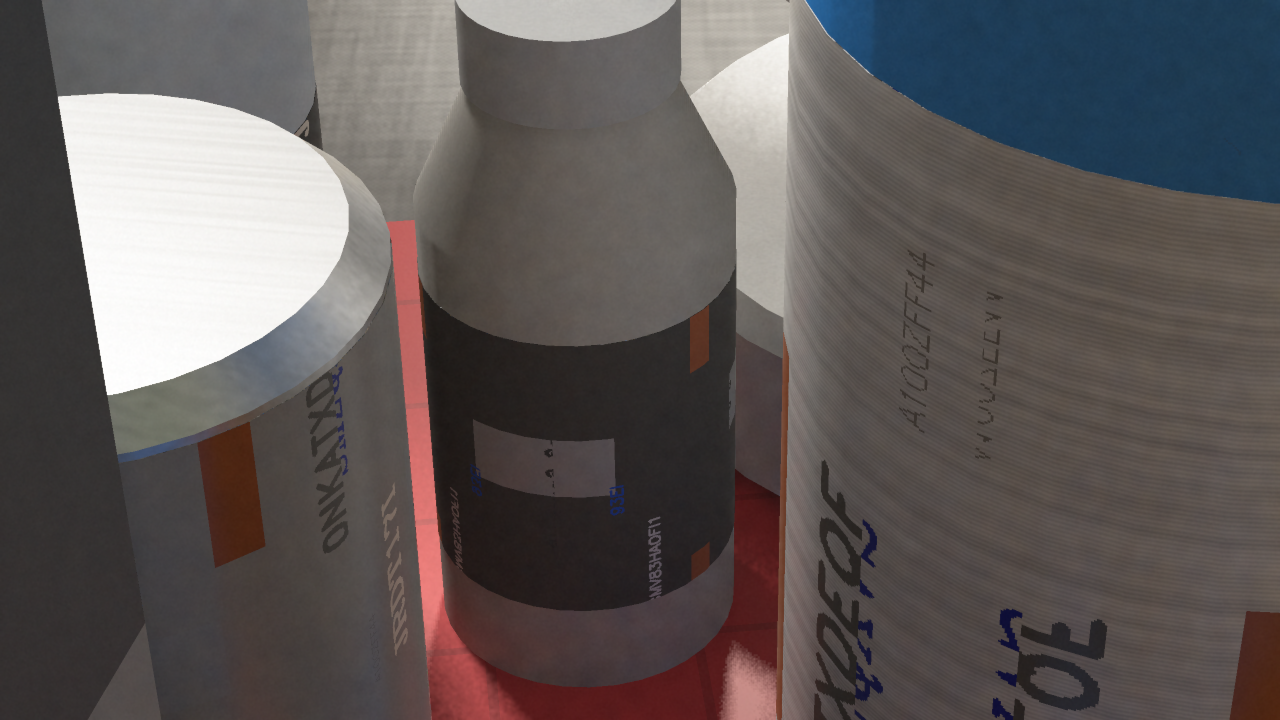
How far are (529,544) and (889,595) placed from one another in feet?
0.424

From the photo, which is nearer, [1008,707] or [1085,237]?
[1085,237]

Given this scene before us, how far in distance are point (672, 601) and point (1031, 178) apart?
0.180 metres

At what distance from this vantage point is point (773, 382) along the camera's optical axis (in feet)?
1.340

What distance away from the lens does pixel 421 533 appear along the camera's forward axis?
0.420 m

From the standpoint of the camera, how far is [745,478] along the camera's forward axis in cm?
43.0

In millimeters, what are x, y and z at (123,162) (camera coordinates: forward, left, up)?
(279, 55, 21)

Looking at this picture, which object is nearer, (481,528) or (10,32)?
(10,32)

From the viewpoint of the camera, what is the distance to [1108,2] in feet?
0.665

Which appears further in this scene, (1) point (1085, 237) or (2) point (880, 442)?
(2) point (880, 442)

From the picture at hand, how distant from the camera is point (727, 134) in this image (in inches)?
17.77

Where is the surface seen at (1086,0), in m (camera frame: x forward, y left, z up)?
(0.204, -0.035, 0.028)

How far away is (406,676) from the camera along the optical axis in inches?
11.46

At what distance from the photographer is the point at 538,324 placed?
0.353m

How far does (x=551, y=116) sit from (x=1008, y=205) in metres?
0.132

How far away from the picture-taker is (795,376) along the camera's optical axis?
0.261m

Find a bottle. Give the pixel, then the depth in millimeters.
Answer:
(579,344), 354 millimeters

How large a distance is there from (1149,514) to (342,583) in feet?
0.284
